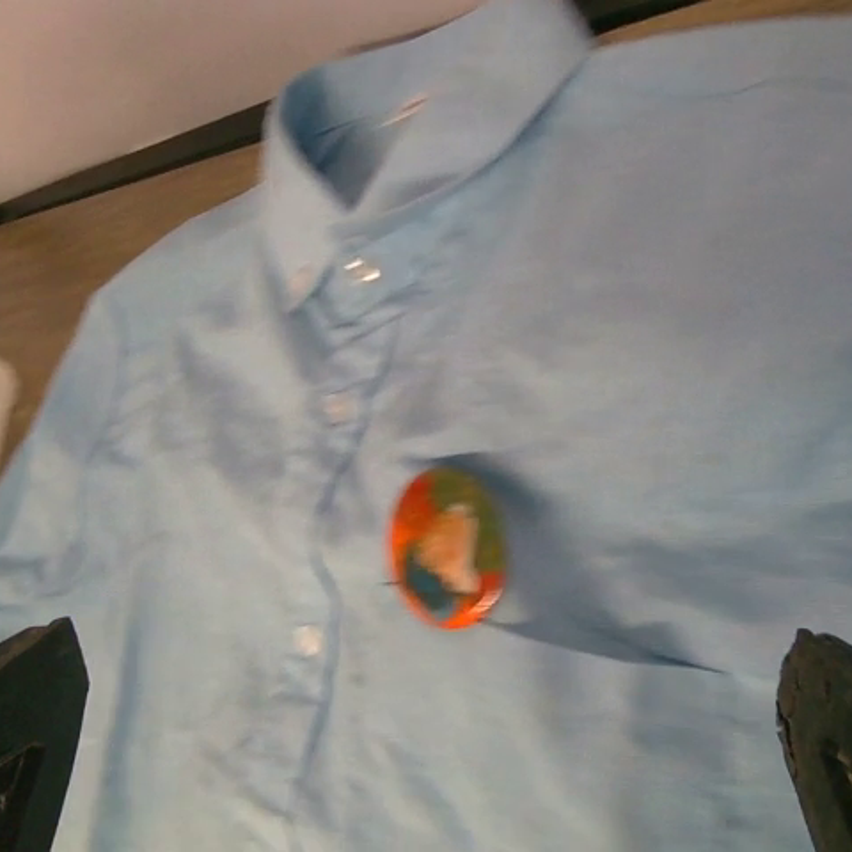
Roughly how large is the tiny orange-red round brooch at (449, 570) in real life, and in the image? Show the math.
Real size ≈ 4.5 cm
Endpoints: (438, 467), (456, 628)
Apparent size = √((456 - 438)² + (628 - 467)²) = 162 px
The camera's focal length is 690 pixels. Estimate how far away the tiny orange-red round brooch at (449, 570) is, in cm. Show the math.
Depth = focal length · real size / apparent size = 690 · 4.5 / 162 = 19.2 cm
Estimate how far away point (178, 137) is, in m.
0.472
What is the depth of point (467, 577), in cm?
18.5
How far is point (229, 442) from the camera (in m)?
0.331
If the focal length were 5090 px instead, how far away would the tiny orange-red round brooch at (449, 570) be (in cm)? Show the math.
Depth = focal length · real size / apparent size = 5090 · 4.5 / 162 = 141.4 cm
